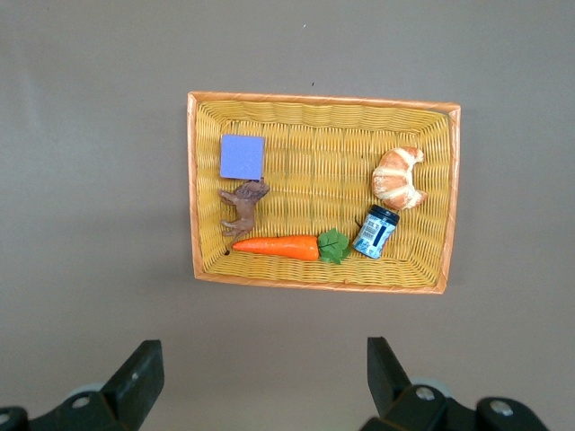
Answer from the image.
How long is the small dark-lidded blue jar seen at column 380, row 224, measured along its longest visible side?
3.0 inches.
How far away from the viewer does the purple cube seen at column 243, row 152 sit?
19.7 inches.
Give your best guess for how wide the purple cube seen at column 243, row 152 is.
2.3 inches.
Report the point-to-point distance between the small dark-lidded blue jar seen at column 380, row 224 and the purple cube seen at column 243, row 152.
9.2 inches.
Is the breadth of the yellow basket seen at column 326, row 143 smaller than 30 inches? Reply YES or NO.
YES.
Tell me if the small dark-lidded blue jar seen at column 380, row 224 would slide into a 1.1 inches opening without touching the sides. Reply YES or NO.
NO.
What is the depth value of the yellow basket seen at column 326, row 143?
22.0 inches.
